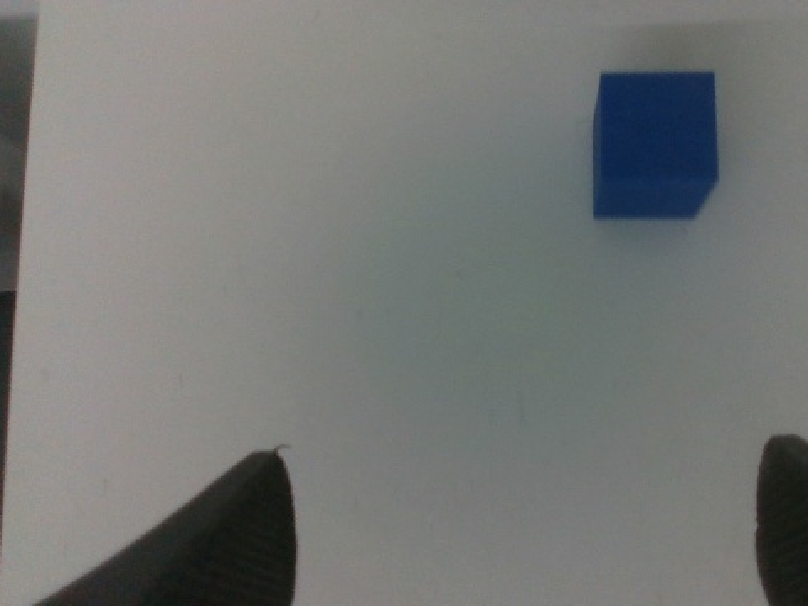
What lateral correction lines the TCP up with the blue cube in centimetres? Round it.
Right by 6 cm

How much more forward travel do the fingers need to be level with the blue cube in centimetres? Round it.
Approximately 23 cm

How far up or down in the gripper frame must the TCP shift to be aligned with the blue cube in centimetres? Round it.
Up by 2 cm

